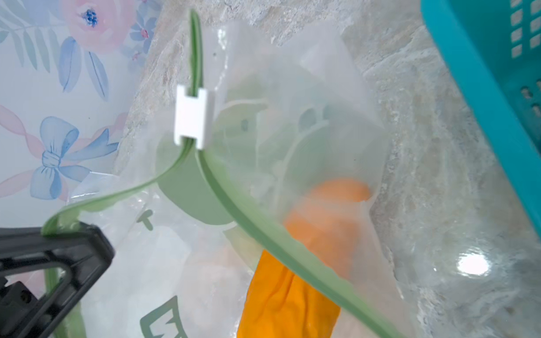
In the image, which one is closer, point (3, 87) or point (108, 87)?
point (3, 87)

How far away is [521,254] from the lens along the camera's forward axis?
20.5 cm

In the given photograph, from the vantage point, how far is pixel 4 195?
19.50 inches

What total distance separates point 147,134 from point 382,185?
1.310 feet

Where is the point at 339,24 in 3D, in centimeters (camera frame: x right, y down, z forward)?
(7.6, -14.8, 35.1)

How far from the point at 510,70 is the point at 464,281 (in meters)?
0.150

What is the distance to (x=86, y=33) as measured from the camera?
0.564m

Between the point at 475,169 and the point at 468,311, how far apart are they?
0.101 m

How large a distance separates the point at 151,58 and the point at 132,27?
0.343 feet

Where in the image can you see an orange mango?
[289,307]

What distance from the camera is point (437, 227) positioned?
238 millimetres

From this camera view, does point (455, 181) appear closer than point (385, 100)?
Yes

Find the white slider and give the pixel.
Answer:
(192, 116)

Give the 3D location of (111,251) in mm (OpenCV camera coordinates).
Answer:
(-64, 31, 115)

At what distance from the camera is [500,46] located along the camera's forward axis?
217 millimetres

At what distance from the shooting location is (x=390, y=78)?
298 millimetres

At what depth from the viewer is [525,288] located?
198mm

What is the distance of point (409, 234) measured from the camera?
24.7cm

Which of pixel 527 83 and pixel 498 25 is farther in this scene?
pixel 527 83
